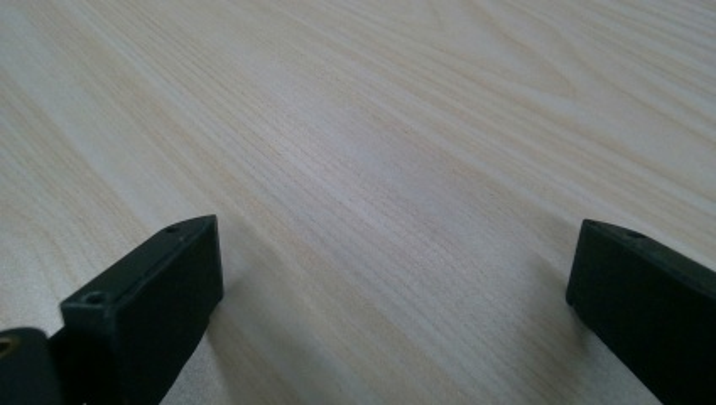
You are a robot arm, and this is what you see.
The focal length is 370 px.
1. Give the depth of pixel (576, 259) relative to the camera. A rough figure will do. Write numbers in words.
Eight centimetres.
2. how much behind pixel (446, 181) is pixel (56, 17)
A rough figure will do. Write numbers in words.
Four centimetres.
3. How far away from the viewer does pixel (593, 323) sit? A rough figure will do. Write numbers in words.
Eight centimetres.
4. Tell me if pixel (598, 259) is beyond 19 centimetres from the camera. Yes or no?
No.
